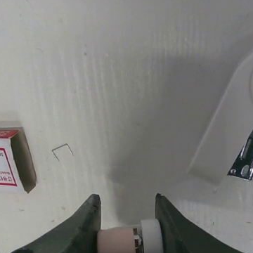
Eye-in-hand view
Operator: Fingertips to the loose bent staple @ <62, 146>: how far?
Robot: 0.053 m
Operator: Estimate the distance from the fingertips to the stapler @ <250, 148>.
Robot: 0.068 m
